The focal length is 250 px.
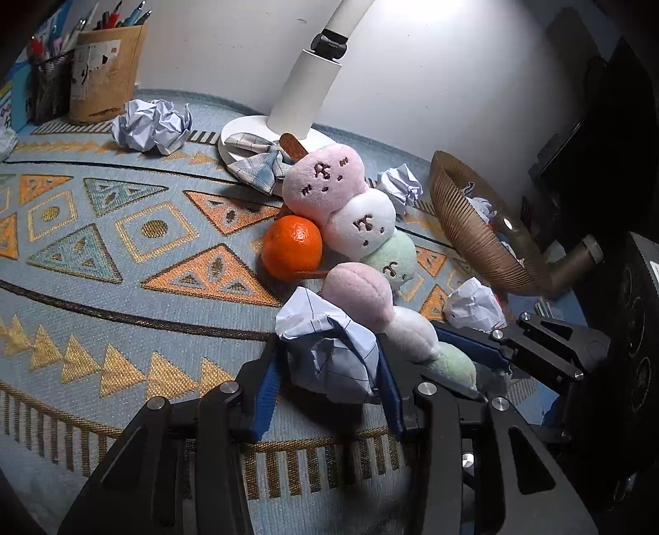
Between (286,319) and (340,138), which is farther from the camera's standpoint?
(340,138)

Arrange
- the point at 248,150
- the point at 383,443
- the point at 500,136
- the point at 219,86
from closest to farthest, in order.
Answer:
the point at 383,443
the point at 248,150
the point at 219,86
the point at 500,136

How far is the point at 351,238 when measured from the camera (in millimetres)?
153

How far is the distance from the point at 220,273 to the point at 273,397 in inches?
3.36

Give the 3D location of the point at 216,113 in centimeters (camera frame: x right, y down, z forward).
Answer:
(-13.9, -20.1, 24.8)

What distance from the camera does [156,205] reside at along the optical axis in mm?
147

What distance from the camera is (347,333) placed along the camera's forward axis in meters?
0.091

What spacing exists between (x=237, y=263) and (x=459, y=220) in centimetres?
22.8

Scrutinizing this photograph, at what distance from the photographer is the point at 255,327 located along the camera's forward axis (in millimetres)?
135

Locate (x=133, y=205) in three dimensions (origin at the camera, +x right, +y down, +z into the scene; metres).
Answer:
(-0.138, -0.050, 0.137)

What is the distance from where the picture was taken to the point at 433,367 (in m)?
0.121

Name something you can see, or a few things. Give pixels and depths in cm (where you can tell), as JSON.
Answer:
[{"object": "orange", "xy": [291, 247], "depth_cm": 13.7}, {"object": "plaid bow", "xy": [257, 160], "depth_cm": 17.7}, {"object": "ribbed bowl", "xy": [473, 230], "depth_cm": 23.2}, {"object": "paper ball", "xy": [329, 350], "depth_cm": 9.4}, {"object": "pen holders", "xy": [105, 70]}, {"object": "tabletop", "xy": [124, 254], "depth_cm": 11.7}]

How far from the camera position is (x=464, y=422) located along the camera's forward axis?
0.062 meters

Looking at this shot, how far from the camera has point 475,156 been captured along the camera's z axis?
36.8cm

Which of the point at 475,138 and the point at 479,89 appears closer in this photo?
the point at 479,89

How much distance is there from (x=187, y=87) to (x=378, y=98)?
0.263 m

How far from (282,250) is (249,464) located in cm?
11.3

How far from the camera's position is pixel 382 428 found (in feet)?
0.425
